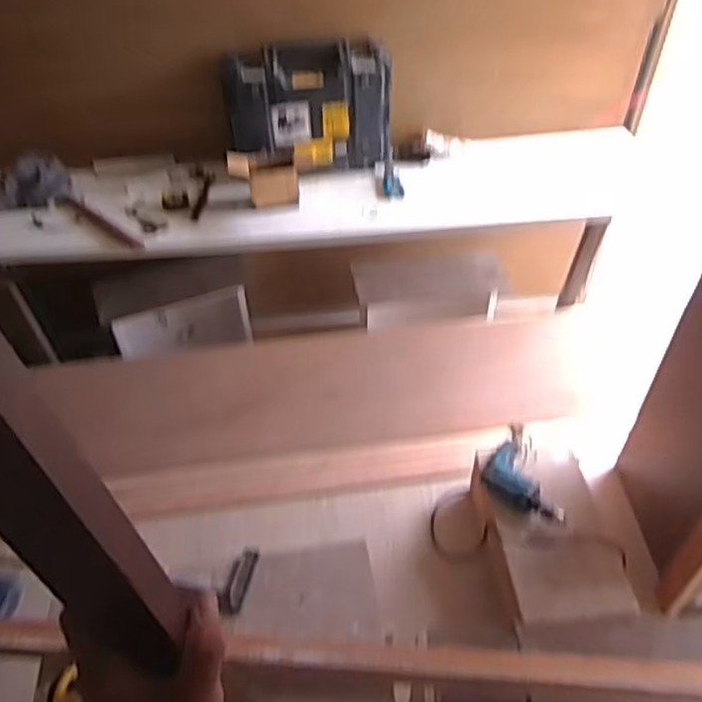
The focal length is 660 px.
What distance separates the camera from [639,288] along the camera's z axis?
6.525ft

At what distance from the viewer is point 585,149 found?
194.0 cm

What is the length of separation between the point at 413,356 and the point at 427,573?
0.673 meters

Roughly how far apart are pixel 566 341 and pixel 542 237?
348mm

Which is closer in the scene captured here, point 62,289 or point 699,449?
point 699,449

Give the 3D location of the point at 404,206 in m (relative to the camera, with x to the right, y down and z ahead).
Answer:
(0.142, -0.387, 1.763)

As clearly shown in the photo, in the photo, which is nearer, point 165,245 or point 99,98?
point 165,245

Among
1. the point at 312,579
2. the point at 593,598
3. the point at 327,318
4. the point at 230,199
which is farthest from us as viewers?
the point at 327,318

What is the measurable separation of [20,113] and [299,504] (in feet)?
4.515

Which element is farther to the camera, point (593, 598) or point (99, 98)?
point (99, 98)

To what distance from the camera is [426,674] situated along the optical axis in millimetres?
1112

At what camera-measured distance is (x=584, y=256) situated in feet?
6.286

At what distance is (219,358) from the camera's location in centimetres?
215.1

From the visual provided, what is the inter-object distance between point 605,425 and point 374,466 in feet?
2.454

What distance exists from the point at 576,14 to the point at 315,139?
2.552 ft

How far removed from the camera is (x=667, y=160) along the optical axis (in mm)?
1898

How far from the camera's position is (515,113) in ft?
6.291

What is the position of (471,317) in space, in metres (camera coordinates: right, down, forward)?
(0.385, -0.106, 2.098)

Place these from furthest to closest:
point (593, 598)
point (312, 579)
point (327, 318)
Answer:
point (327, 318), point (593, 598), point (312, 579)

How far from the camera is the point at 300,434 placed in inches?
84.15

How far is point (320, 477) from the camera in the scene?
6.719 feet

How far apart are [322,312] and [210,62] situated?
778 mm

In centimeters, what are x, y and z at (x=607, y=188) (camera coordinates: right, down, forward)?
(76.2, -48.2, 195.6)
